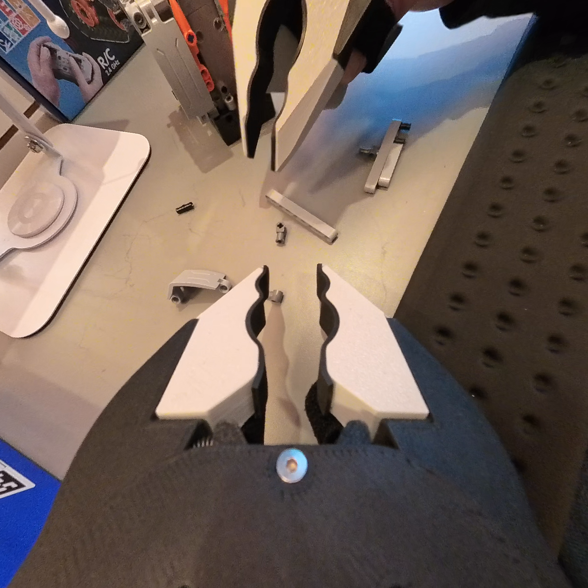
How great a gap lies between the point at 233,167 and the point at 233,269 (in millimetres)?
104

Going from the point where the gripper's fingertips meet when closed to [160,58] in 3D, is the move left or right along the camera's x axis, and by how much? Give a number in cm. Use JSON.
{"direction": "left", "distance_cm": 9.0}

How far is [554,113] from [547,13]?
0.281ft

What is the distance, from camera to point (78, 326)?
20.8 cm

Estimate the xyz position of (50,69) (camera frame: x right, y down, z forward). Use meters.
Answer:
(-0.261, -0.241, 0.265)

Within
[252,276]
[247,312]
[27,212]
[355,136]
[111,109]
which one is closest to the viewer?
[247,312]

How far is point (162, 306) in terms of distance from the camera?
7.82 inches

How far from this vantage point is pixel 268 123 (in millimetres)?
237

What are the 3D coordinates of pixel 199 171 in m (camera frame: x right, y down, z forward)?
(-0.090, -0.117, 0.235)

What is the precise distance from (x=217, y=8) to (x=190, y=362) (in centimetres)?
24.3

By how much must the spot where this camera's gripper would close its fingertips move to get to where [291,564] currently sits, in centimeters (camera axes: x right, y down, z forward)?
(-0.1, 5.7, -11.4)

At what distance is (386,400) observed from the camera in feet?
0.214

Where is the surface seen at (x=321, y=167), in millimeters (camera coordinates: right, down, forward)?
(24, -108, 211)

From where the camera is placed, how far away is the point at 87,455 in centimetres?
5.4

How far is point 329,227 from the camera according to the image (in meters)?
0.183

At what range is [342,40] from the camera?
118 millimetres

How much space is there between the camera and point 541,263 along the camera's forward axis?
0.137 metres

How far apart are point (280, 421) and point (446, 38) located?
35.6cm

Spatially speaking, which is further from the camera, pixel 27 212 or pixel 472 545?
pixel 27 212

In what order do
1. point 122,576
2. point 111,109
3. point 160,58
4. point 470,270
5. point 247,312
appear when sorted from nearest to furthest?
1. point 122,576
2. point 247,312
3. point 470,270
4. point 160,58
5. point 111,109

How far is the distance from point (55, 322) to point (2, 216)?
156 mm

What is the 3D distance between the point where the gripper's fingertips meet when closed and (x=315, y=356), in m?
0.060

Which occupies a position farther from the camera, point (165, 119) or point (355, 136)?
point (165, 119)

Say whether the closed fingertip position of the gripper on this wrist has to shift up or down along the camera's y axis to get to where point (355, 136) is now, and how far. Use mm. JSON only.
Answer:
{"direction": "up", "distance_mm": 121}

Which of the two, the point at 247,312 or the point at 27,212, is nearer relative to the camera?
the point at 247,312

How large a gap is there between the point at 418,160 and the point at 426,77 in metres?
0.091

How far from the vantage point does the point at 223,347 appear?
3.20 inches
